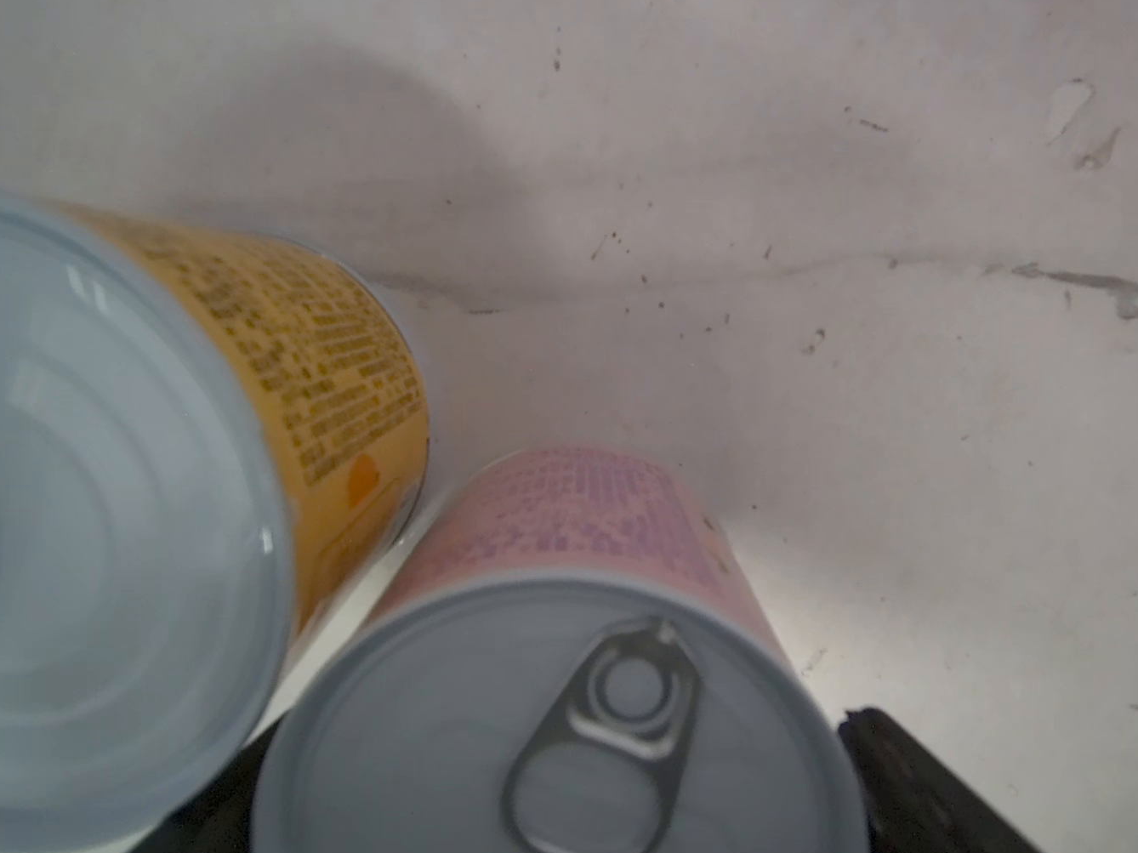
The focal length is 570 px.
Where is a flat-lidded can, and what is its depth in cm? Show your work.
Location: (561, 754)
Opposite edges: (307, 690), (805, 690)
Size in pixels = 805 − 307 = 498 px
Physical size ≈ 5.9 cm
Depth = focal length × physical size / size in pixels = 570 × 5.9 / 498 = 6.8 cm
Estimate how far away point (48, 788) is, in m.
0.07
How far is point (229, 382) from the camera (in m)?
0.06
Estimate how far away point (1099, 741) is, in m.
0.14
